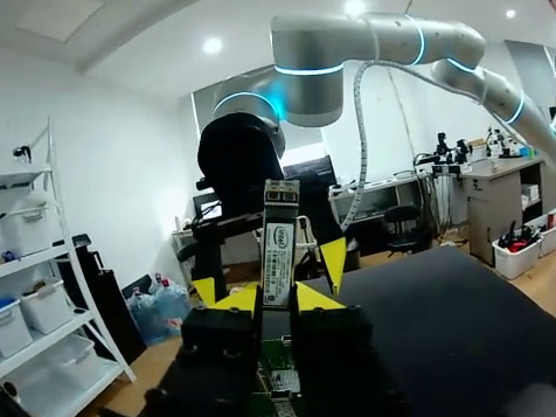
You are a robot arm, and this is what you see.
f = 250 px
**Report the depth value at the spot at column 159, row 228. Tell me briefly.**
The camera sees the spot at column 159, row 228 at a depth of 255.4 cm.

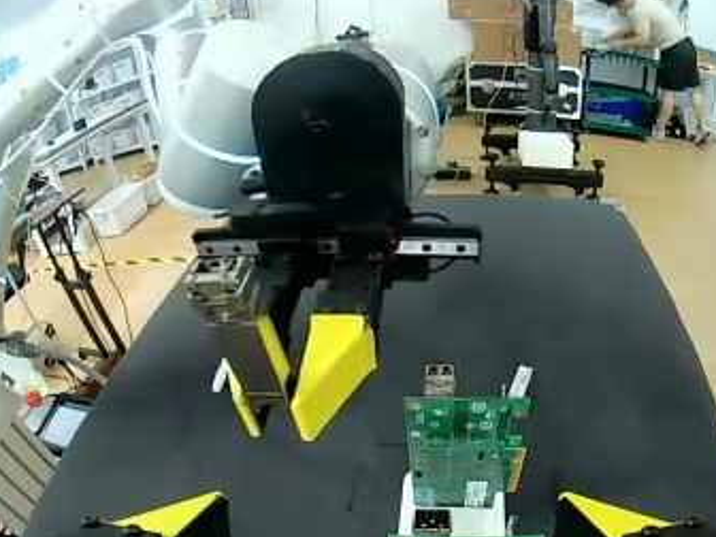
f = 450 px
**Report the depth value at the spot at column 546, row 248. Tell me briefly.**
The camera sees the spot at column 546, row 248 at a depth of 58.4 cm.

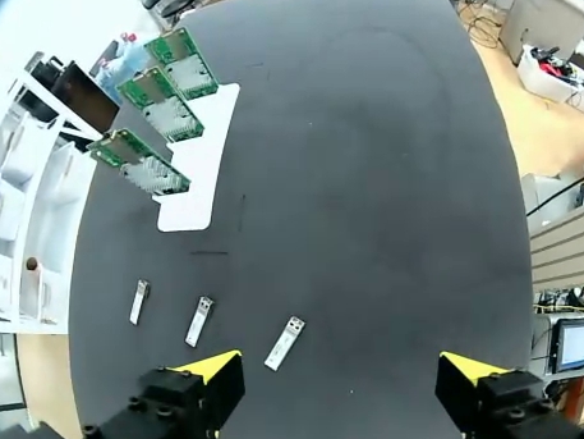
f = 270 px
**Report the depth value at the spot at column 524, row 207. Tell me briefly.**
The camera sees the spot at column 524, row 207 at a depth of 23.0 cm.

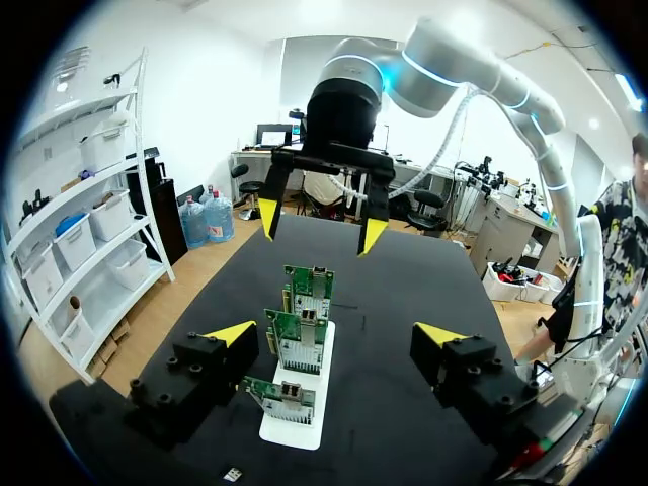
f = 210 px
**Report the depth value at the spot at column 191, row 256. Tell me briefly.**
The camera sees the spot at column 191, row 256 at a depth of 164.0 cm.

